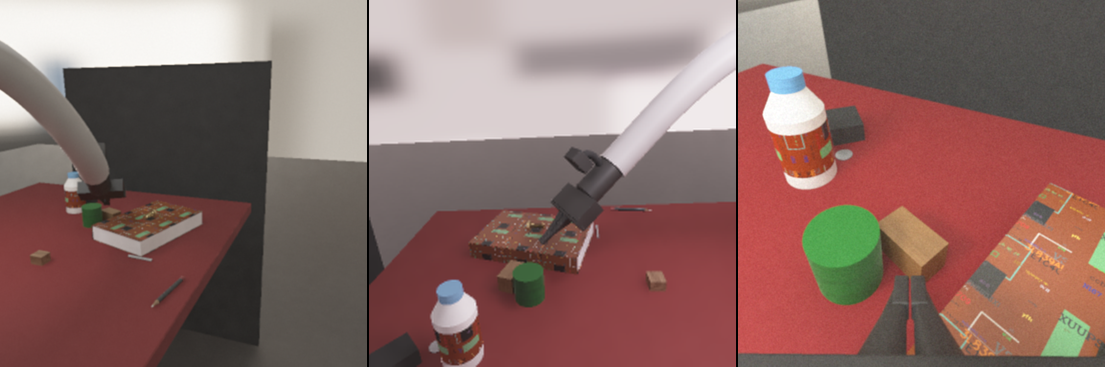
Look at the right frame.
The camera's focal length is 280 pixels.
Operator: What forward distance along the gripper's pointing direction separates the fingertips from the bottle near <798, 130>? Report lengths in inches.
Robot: 4.2
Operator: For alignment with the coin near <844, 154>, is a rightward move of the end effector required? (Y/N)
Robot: N
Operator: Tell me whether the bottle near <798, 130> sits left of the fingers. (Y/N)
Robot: Y
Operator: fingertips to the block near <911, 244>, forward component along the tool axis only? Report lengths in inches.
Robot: 2.4
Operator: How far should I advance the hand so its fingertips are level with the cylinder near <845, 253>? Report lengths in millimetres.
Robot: 32
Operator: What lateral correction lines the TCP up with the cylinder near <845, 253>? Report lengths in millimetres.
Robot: 40 left
